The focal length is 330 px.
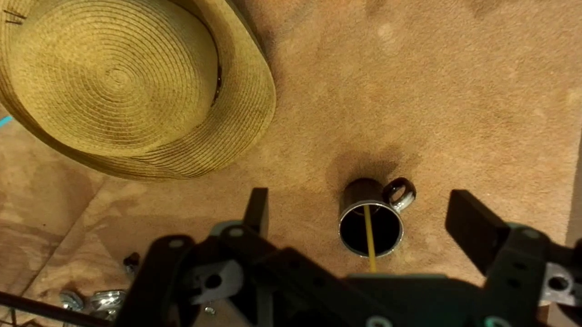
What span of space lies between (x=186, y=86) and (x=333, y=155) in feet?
0.69

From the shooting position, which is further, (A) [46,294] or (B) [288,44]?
(A) [46,294]

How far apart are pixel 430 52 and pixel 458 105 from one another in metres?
0.07

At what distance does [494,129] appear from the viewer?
0.41 metres

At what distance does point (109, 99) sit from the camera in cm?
32.1

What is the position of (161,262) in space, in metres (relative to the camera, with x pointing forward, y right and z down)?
(0.098, -0.039, 0.029)

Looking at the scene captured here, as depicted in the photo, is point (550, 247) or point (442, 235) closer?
point (550, 247)

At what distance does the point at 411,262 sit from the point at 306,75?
1.016 feet

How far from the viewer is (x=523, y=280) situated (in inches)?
3.37

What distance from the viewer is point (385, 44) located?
0.39m

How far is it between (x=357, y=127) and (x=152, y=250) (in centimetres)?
35.9

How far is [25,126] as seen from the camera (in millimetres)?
399

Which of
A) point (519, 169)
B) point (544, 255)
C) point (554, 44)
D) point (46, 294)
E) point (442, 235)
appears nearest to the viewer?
point (544, 255)

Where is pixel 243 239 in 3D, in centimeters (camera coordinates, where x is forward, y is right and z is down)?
(11.1, -1.6, 2.5)

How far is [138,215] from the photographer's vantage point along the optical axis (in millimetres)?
518

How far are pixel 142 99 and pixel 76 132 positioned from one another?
0.222ft

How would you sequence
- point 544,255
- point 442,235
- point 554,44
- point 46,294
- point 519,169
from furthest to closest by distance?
point 46,294
point 442,235
point 519,169
point 554,44
point 544,255

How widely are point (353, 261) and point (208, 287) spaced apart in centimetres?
41.9

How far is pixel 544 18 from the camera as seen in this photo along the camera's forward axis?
1.197 ft

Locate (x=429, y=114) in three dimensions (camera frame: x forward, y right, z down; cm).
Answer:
(41.6, 17.0, -6.3)

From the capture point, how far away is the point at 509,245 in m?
0.10

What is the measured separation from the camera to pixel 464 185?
17.38 inches

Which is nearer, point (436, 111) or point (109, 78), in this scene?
point (109, 78)
